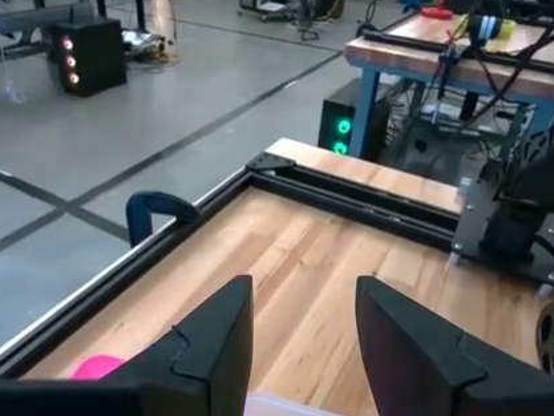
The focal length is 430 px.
### I want to know how far point [405, 65] is from the camera.
a: 2.2 ft b: 10.5 ft c: 4.8 ft
c

### Is point [25, 140] at less than 20 ft from the camera?
a: No b: Yes
b

### Give the depth of point [254, 128] relative to the camera.
a: 15.5 ft b: 9.3 ft c: 43.0 ft d: 25.8 ft
b

### farther from camera: point [189, 105] or point [314, 330]?
a: point [314, 330] b: point [189, 105]
b

